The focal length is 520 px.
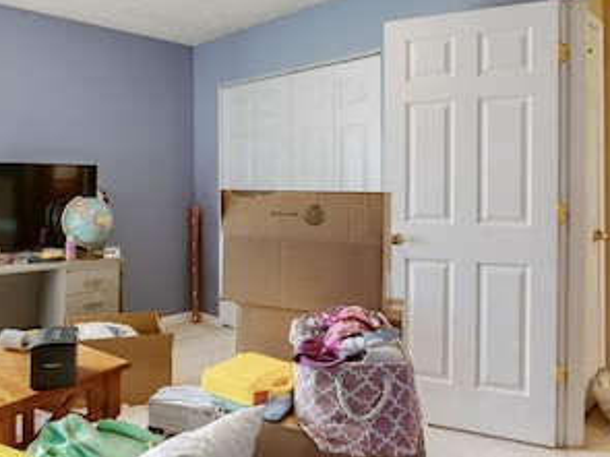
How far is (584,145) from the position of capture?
8.61ft

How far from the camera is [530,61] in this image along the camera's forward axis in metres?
2.58

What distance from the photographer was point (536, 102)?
102 inches

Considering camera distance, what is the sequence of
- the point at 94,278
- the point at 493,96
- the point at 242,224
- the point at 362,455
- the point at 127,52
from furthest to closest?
the point at 127,52
the point at 94,278
the point at 493,96
the point at 242,224
the point at 362,455

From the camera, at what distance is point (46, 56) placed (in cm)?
346

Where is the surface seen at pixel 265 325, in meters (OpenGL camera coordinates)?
(-0.16, -0.35, -1.97)

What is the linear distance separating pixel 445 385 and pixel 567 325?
2.05 ft

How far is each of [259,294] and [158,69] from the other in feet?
9.94

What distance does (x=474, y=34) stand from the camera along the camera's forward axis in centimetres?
265

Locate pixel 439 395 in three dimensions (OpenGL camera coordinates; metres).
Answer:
(0.63, -0.82, -2.87)

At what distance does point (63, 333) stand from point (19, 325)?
2107 millimetres

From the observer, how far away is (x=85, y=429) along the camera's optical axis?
1285 mm

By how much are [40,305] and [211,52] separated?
8.17ft

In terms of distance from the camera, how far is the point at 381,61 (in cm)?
336

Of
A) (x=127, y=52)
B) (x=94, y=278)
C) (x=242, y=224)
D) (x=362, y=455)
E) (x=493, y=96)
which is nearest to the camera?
(x=362, y=455)

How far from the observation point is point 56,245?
342 cm

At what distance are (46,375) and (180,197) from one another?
308cm

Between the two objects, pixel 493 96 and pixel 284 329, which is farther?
pixel 493 96

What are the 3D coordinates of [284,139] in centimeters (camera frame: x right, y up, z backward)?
(-19, 69, -401)

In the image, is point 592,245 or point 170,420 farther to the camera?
point 592,245

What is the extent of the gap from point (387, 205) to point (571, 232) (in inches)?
51.2

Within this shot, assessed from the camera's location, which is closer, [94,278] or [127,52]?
[94,278]

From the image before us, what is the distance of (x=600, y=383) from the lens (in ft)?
10.3
